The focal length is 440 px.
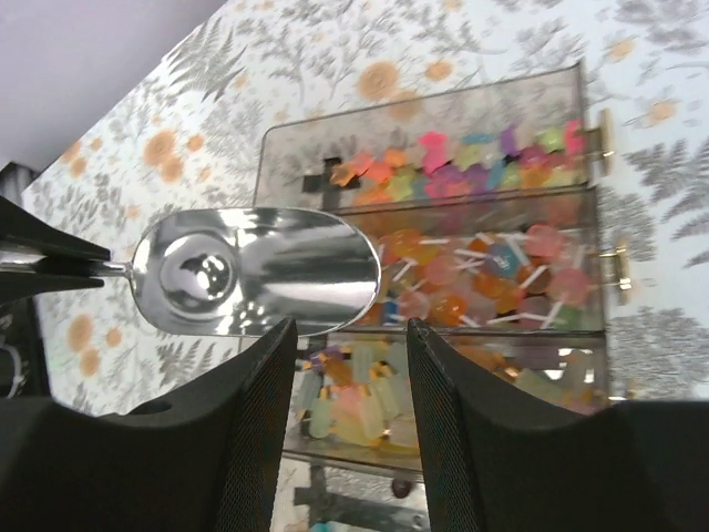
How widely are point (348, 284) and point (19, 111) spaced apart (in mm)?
586

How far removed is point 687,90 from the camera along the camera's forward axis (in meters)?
0.28

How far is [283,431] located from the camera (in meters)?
0.12

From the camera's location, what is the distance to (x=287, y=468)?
33.0 cm

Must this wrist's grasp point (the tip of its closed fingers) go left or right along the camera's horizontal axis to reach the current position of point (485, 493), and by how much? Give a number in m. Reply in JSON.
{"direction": "right", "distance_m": 0.020}

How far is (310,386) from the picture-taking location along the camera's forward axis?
1.107 ft

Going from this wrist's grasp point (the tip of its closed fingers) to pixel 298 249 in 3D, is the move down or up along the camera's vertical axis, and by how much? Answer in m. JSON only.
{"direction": "up", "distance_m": 0.029}

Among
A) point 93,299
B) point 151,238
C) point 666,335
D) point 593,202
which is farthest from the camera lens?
point 93,299

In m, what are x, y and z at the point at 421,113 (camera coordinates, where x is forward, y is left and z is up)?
(0.361, -0.055, 0.131)

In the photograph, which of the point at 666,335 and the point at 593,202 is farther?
the point at 593,202

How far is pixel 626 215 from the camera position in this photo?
0.28m

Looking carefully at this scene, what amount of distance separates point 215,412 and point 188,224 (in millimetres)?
152

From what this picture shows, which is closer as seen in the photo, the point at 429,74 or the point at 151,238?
the point at 151,238

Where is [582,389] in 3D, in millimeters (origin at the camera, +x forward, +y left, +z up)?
(265, -139, -73)

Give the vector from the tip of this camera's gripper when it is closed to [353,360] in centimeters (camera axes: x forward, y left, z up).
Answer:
(17.2, -0.1, -4.7)

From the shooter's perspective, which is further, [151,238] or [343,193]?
[343,193]

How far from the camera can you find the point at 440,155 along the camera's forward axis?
33.4 cm

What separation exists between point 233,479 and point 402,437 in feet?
0.77

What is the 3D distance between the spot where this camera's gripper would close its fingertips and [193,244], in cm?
10.0

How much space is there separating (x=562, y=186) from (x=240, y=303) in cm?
21.7

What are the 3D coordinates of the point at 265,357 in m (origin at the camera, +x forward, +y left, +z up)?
(0.104, 0.021, -0.021)

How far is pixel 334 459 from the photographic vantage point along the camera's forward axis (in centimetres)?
29.8

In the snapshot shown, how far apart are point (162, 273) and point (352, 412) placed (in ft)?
0.56

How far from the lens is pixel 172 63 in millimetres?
522

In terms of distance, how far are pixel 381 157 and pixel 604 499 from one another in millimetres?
344

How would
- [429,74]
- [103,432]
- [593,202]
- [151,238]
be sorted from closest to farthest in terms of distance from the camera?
1. [103,432]
2. [151,238]
3. [593,202]
4. [429,74]

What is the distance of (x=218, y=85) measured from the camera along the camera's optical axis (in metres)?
0.48
